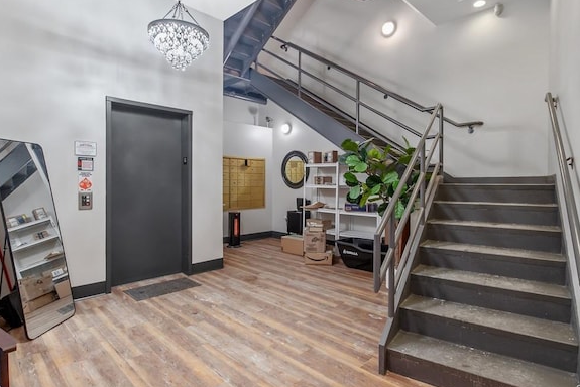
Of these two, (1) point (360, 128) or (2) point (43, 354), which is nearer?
(2) point (43, 354)

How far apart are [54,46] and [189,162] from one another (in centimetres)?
186

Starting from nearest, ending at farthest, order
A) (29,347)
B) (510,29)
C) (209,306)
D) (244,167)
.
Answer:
1. (29,347)
2. (209,306)
3. (510,29)
4. (244,167)

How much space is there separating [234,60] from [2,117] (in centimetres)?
408

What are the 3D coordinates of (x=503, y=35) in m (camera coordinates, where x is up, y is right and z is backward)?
(2.13, 2.88, -4.16)

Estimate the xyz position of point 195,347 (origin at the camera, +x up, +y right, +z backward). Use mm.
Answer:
(-1213, -746, -2516)

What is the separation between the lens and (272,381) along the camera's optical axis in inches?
82.3

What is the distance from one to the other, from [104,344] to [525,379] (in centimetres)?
294

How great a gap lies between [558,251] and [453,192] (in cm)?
111

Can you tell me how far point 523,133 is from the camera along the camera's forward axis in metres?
4.06

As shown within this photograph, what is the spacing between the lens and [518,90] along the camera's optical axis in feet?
13.4

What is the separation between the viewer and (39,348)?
249cm

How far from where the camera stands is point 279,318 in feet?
9.93

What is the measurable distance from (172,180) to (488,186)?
383 centimetres

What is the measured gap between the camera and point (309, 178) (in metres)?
6.49

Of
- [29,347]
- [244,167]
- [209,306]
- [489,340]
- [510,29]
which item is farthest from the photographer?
[244,167]

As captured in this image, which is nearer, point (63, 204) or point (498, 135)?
point (63, 204)

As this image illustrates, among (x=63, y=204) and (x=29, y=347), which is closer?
(x=29, y=347)

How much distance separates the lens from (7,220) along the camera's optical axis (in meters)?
2.79

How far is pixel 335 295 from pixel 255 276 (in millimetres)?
1230

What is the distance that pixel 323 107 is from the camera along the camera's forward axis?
228 inches

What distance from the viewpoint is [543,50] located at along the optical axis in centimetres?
389

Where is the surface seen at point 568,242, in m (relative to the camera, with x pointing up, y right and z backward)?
(-0.35, 1.98, -2.21)
